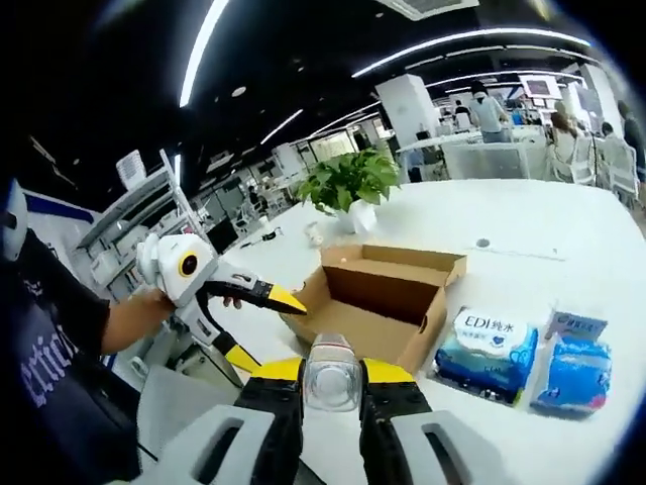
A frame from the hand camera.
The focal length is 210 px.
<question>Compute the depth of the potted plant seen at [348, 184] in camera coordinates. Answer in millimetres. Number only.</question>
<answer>685</answer>
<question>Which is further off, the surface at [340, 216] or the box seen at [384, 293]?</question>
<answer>surface at [340, 216]</answer>
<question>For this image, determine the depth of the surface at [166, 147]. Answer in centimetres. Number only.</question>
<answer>269.7</answer>
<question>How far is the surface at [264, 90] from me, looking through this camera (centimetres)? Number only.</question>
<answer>286.1</answer>
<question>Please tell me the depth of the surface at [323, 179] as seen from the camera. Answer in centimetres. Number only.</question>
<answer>61.4</answer>
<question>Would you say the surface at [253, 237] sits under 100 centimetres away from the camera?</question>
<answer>No.</answer>
